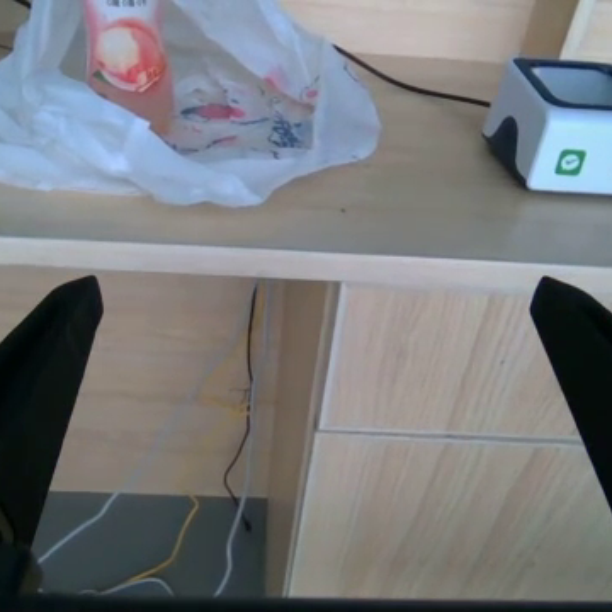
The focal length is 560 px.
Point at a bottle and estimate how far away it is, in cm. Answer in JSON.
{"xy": [128, 56], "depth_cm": 40.2}
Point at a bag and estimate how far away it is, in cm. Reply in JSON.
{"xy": [274, 107], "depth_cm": 49.4}
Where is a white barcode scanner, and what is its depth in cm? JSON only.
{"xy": [580, 133], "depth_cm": 37.9}
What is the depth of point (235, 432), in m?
1.122
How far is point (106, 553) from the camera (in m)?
1.162
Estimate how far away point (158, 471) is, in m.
1.220
